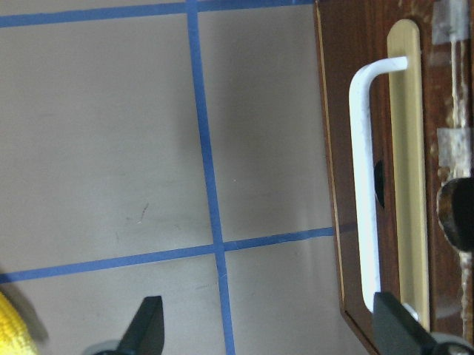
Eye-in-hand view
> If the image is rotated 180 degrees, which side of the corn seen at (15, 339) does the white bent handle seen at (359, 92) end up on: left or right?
left
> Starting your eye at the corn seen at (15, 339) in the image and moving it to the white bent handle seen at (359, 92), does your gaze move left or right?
right
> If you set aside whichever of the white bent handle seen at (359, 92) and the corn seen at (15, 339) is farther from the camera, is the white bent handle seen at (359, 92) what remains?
yes
